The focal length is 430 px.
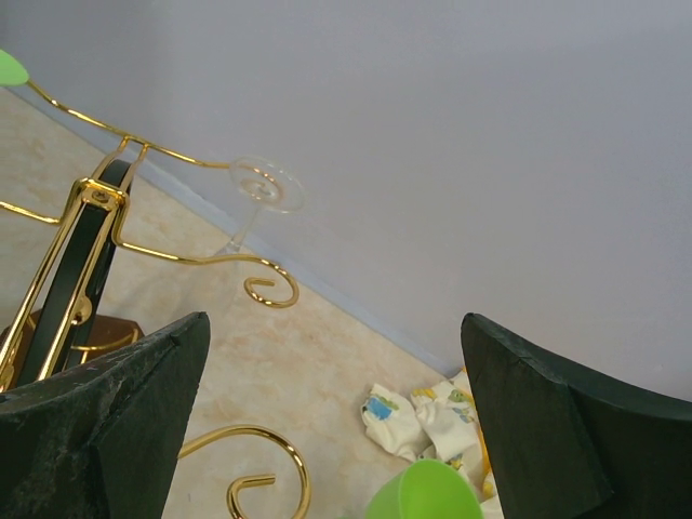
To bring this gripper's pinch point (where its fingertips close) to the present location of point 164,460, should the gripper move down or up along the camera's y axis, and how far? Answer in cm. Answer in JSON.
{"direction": "down", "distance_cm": 3.3}

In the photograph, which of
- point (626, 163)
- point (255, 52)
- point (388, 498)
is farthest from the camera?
point (255, 52)

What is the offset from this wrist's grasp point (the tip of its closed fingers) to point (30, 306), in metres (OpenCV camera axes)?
(-0.128, -0.002, 0.026)

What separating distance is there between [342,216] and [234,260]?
6.77 inches

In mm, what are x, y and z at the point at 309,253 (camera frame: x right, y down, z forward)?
(-58, -15, 679)

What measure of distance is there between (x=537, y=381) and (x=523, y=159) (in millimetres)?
473

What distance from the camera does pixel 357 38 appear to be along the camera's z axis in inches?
19.52

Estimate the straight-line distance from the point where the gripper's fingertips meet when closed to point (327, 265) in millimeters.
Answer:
533

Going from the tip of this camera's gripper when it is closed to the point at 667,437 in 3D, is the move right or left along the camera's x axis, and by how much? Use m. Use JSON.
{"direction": "right", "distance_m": 0.048}

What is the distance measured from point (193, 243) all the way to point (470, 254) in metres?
0.400

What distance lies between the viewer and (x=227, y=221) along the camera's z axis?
26.89 inches

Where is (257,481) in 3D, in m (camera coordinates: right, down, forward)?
(-0.092, 0.228, 0.439)

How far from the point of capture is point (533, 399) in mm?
96

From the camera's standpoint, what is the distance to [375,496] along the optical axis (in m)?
0.358

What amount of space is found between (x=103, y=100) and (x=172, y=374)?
0.687 m

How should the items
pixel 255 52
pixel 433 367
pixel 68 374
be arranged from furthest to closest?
pixel 433 367
pixel 255 52
pixel 68 374

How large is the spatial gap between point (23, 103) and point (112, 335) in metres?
0.446

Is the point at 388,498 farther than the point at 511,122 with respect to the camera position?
No

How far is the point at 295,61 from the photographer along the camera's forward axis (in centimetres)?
53.2

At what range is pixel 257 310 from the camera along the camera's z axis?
1.943ft

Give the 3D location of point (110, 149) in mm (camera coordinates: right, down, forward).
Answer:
(-374, -180, 668)

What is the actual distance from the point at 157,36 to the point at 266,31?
0.166 meters

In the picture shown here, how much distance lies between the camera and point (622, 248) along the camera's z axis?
52.6 centimetres

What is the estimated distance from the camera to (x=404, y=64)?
0.495 m

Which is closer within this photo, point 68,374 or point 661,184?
point 68,374

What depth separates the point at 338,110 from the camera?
548 mm
